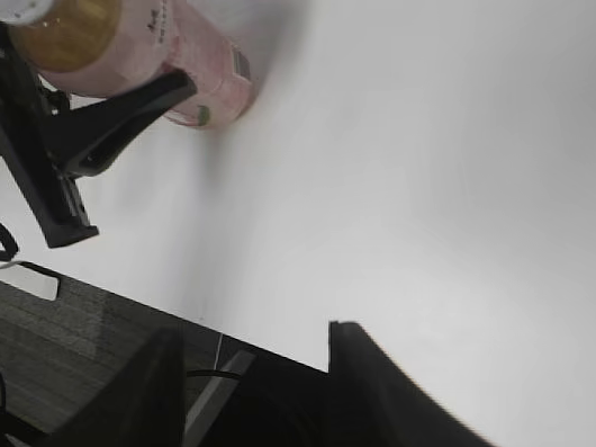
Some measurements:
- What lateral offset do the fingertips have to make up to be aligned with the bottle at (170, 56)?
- 37 mm left
